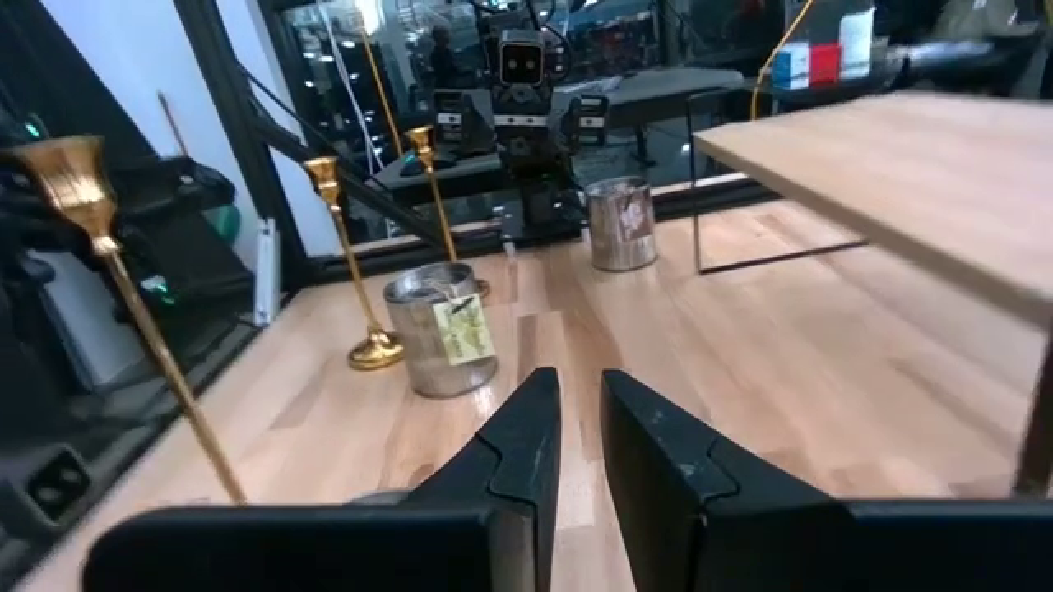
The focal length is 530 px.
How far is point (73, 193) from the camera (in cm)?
21.7
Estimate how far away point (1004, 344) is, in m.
0.37
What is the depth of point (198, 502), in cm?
37.2
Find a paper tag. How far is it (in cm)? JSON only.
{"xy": [458, 313], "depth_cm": 40.5}
